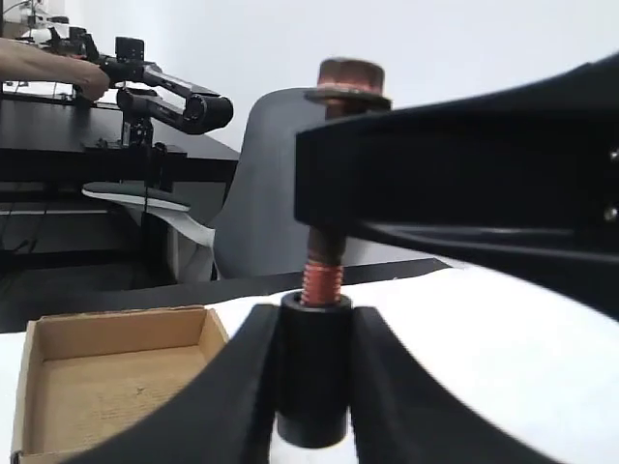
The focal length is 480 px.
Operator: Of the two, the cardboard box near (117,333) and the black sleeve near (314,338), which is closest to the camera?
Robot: the black sleeve
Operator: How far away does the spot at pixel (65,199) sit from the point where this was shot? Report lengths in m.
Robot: 2.556 meters
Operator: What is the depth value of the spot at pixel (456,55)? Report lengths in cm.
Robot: 81.9 centimeters
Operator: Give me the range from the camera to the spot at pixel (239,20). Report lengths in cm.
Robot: 143.3 centimeters
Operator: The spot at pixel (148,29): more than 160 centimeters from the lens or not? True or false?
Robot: true
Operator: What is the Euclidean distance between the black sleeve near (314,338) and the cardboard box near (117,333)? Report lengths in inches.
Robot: 15.1 inches
